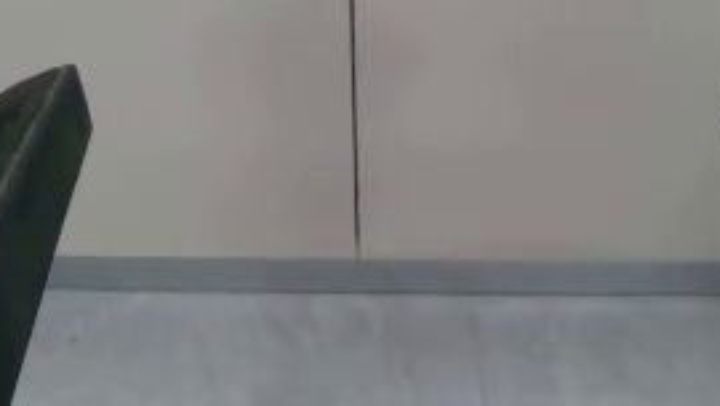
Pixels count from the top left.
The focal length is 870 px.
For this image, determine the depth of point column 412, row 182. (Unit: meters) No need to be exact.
0.81

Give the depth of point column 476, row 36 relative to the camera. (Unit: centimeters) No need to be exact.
70

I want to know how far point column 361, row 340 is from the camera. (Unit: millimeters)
959

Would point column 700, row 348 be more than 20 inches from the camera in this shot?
Yes.

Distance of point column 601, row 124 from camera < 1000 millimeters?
Yes.

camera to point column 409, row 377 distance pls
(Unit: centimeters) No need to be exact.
93

